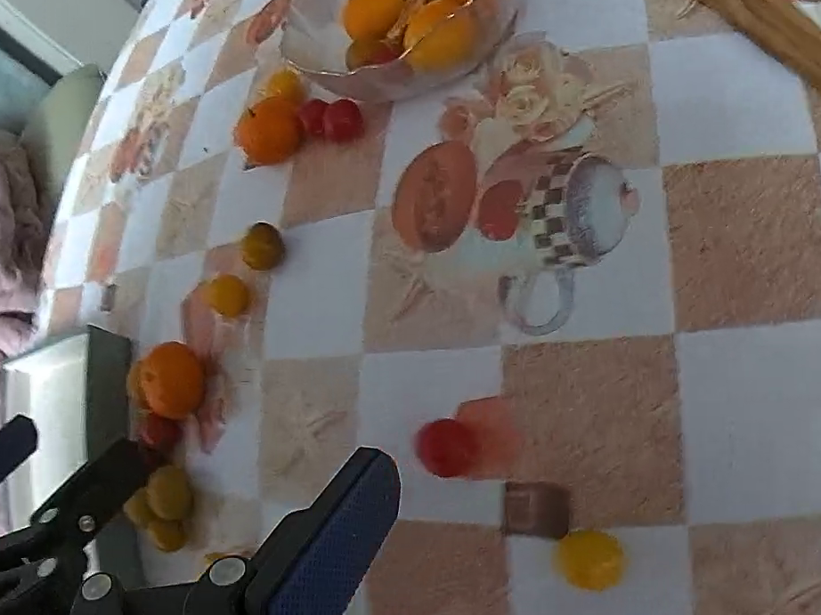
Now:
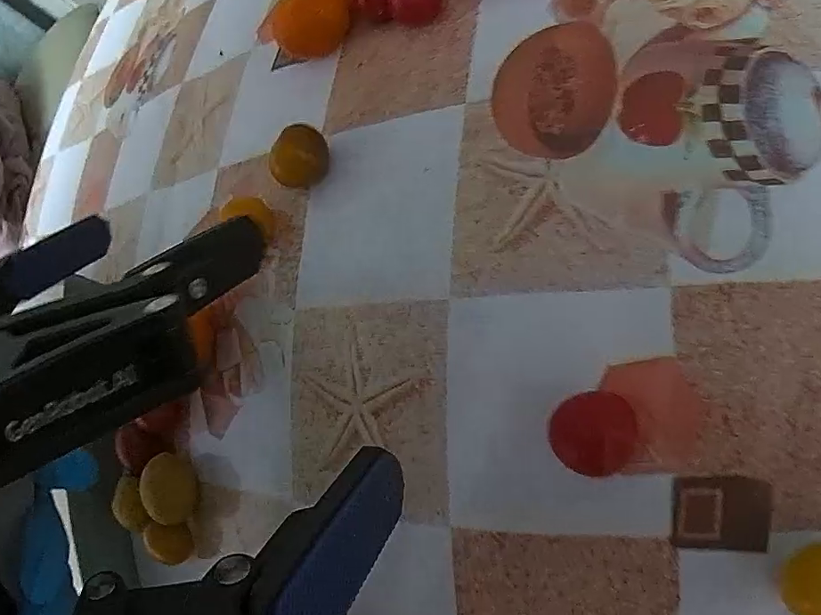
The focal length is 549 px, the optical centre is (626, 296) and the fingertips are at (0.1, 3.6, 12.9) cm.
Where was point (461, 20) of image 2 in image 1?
[375, 138]
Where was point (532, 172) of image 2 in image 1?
[415, 262]
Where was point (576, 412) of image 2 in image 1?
[435, 435]
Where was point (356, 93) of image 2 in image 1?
[302, 197]
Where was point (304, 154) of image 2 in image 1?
[266, 246]
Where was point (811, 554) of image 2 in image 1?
[588, 542]
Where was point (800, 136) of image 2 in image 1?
[604, 227]
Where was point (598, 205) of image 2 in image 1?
[457, 286]
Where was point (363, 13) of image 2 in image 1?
[307, 130]
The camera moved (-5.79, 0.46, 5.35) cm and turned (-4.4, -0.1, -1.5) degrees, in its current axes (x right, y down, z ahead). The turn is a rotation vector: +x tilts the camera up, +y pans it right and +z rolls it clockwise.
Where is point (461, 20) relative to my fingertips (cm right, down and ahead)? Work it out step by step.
Match in image 1: (375, 138)
Lens distortion: too large to triangulate
Estimated depth ≈ 17.8 cm
Right of the camera ≈ -6.1 cm
Down from the camera ≈ -10.2 cm
From the fingertips = (right, down, depth) - fingertips = (-6.1, -10.2, 17.8) - (0.1, 3.6, 12.9) = (-6.2, -13.8, 4.9) cm
Between the fingers? no
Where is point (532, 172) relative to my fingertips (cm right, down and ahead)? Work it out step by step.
Match in image 1: (415, 262)
Lens distortion: too large to triangulate
Estimated depth ≈ 15.9 cm
Right of the camera = (x - centre x) · depth / focal length = (532 - 626) · 15.9 / 549 = -2.7 cm
Down from the camera = (y - centre y) · depth / focal length = (172 - 296) · 15.9 / 549 = -3.6 cm
From the fingertips = (right, down, depth) - fingertips = (-2.7, -3.6, 15.9) - (0.1, 3.6, 12.9) = (-2.8, -7.2, 3.0) cm
Between the fingers? no
